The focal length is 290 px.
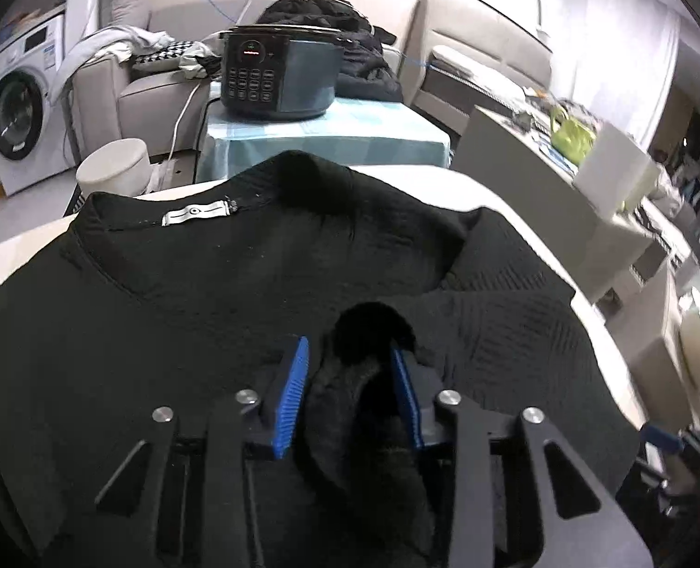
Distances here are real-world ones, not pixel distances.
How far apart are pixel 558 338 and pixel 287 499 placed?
0.587 feet

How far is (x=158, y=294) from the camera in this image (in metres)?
0.15

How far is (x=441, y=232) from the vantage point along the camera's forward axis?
0.21 meters

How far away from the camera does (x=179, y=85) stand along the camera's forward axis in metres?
0.83

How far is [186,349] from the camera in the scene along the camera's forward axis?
132 mm

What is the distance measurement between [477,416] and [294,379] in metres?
0.06

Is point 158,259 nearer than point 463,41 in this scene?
Yes

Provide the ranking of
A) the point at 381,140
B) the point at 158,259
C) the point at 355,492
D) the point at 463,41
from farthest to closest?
1. the point at 463,41
2. the point at 381,140
3. the point at 158,259
4. the point at 355,492

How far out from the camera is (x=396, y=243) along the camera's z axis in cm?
21.9

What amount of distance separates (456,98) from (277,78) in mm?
1971

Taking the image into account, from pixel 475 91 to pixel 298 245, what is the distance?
2230 millimetres

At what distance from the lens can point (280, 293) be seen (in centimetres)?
17.0

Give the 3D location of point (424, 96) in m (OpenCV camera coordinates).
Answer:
(0.653, -1.625, 2.034)

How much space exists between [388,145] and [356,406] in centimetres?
64.3

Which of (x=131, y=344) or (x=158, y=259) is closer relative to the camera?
(x=131, y=344)

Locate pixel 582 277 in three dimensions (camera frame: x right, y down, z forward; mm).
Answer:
(333, -4, 309)

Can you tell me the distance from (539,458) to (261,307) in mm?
152

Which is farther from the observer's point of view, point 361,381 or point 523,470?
point 361,381

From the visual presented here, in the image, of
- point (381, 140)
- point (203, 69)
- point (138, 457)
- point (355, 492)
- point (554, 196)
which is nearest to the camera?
point (138, 457)

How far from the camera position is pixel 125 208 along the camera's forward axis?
0.586 ft

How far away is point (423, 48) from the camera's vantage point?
1.96 metres

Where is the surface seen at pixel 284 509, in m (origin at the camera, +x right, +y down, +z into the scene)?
(-0.029, 0.102, 0.095)

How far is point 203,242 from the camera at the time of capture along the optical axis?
182mm
